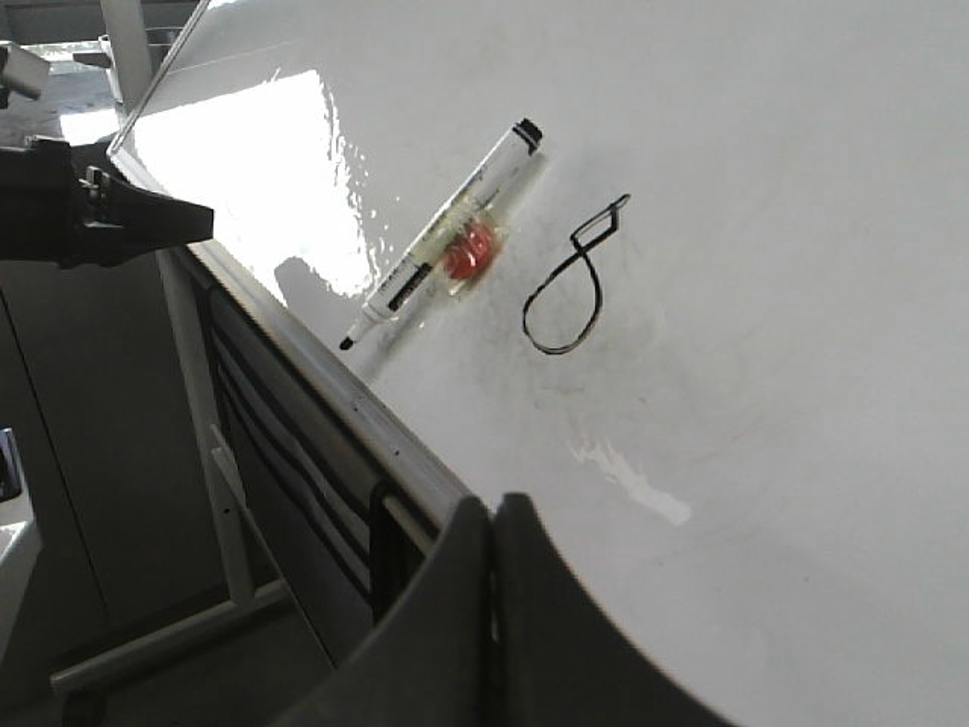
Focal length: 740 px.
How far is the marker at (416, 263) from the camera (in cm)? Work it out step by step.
True size ≈ 15.1 cm
Endpoints: (344, 349), (535, 124)
Size in the image = √((535 - 344)² + (349 - 124)²) = 295 px
Distance from the camera = focal length · true size / size in the image = 740 · 15.1 / 295 = 37.9 cm
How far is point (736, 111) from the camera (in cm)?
28.9
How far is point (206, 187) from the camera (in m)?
0.629
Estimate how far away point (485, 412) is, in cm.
31.6
